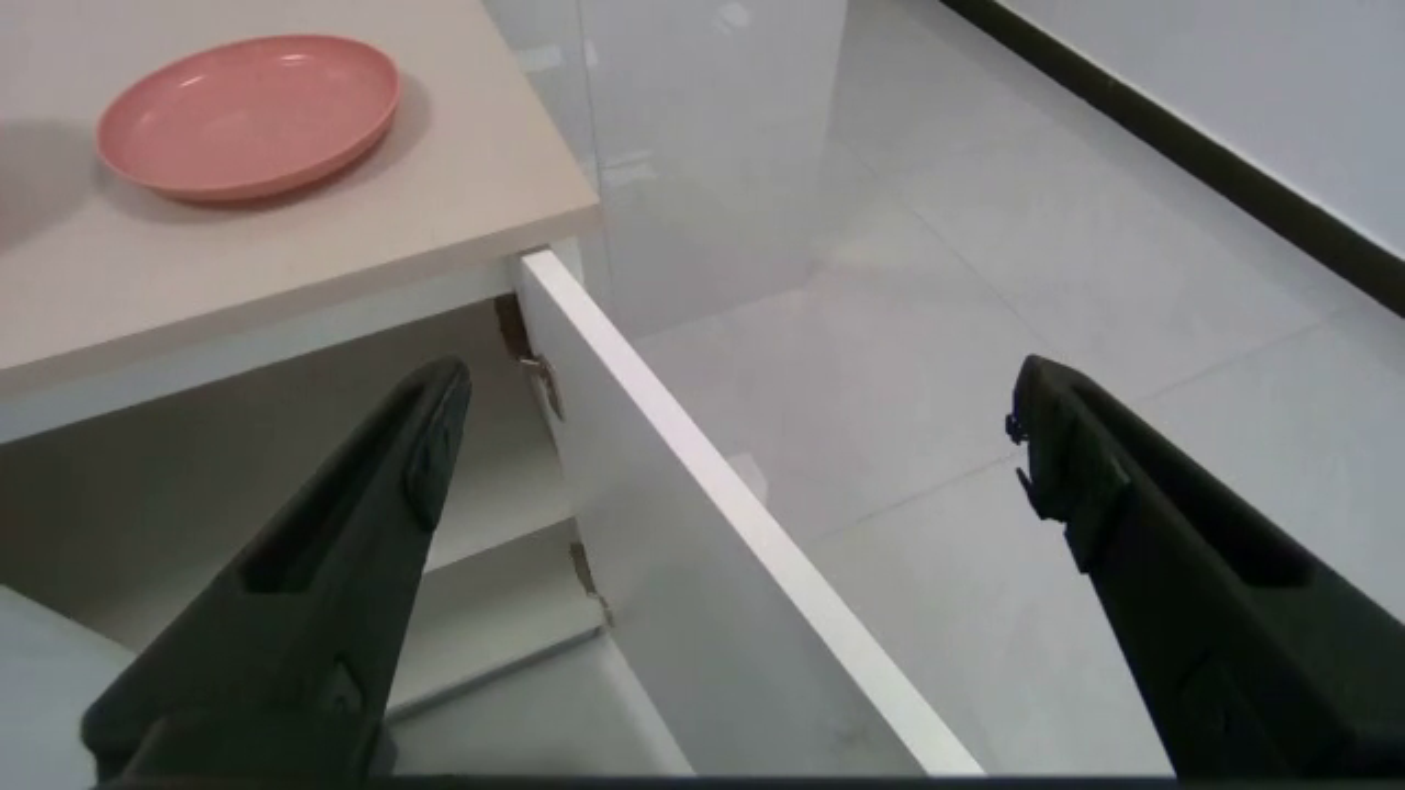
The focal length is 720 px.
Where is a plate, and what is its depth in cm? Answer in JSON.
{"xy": [244, 115], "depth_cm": 43.6}
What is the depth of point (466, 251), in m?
0.361
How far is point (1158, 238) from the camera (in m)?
1.415
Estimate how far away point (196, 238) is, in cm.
36.3
